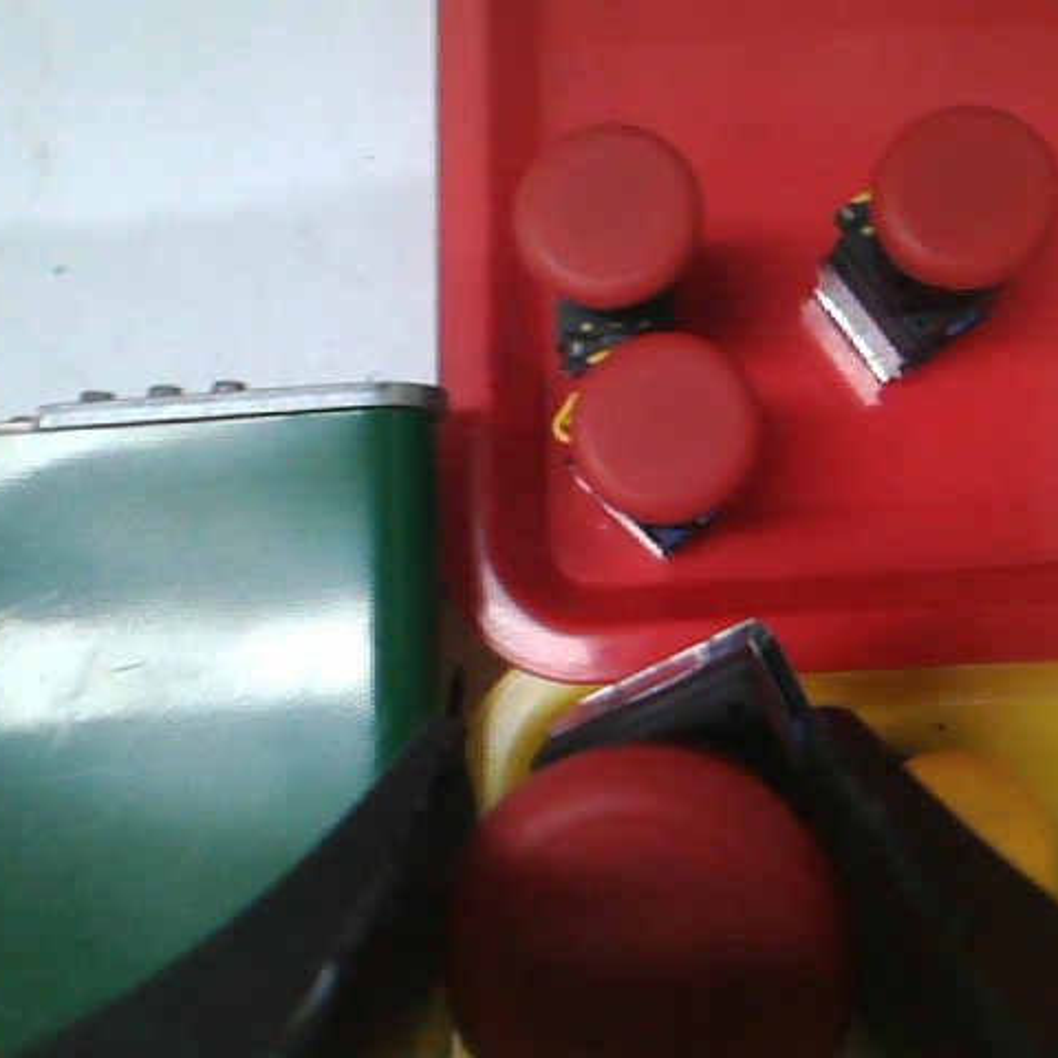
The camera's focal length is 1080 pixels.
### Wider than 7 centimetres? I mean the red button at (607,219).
Nope

